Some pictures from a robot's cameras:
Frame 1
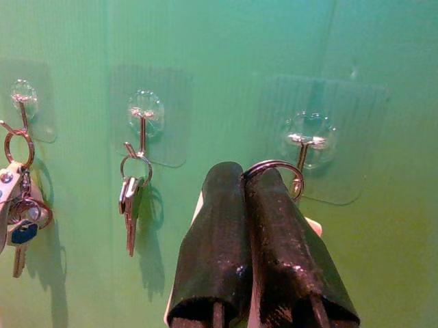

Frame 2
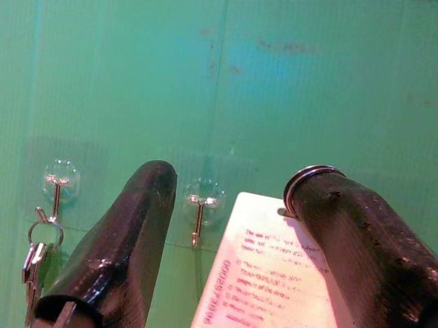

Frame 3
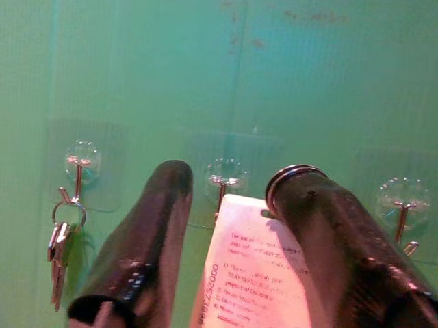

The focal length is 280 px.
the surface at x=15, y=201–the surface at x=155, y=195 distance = 7.1 in
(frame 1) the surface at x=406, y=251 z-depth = 5.4 in
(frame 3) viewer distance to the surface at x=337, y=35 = 6.1 in
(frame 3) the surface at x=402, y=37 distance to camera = 5.9 in
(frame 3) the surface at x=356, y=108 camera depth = 6.1 in
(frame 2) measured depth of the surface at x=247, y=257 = 4.1 in
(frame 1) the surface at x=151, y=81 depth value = 6.5 in
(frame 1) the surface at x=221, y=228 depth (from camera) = 2.5 in
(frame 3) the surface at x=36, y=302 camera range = 7.8 in
